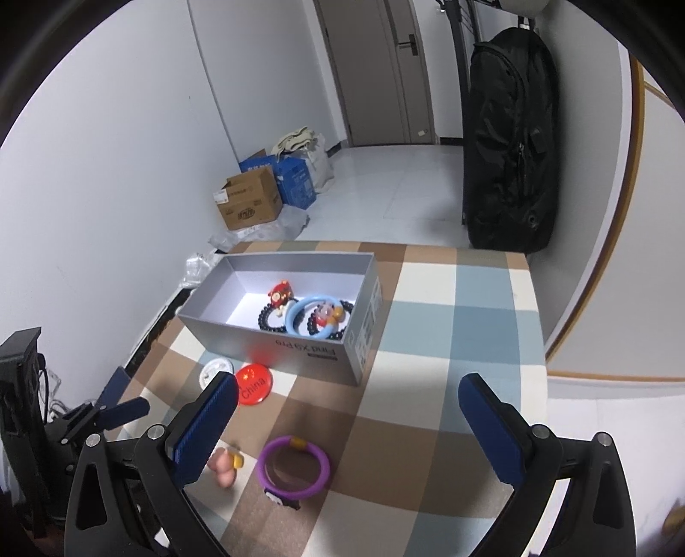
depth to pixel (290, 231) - 117.6 cm
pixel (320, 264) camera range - 25.4 cm
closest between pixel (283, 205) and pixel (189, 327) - pixel (189, 327)
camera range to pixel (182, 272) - 101.2 cm
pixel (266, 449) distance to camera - 16.6 cm
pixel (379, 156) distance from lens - 195.4 cm
